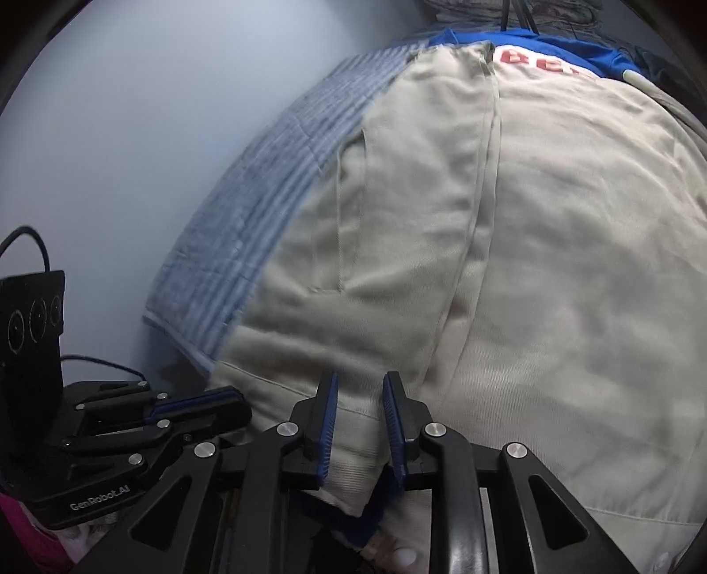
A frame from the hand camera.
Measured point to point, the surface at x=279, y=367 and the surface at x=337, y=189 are 12.6cm apart.
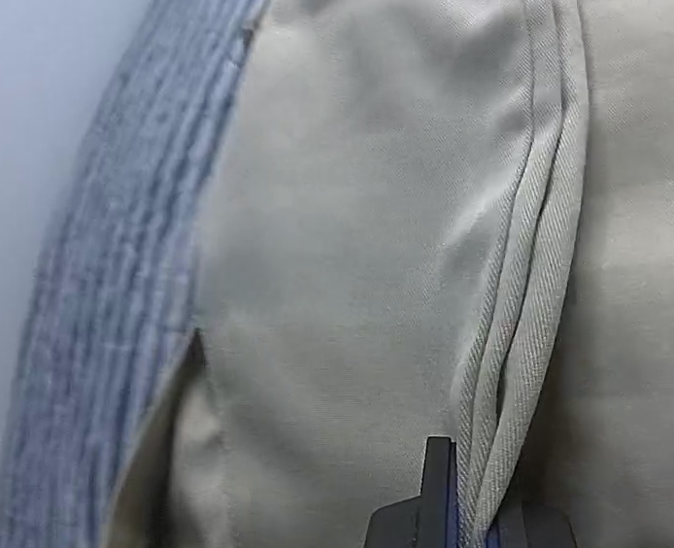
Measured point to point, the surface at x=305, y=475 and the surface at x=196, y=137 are 19.1cm apart.
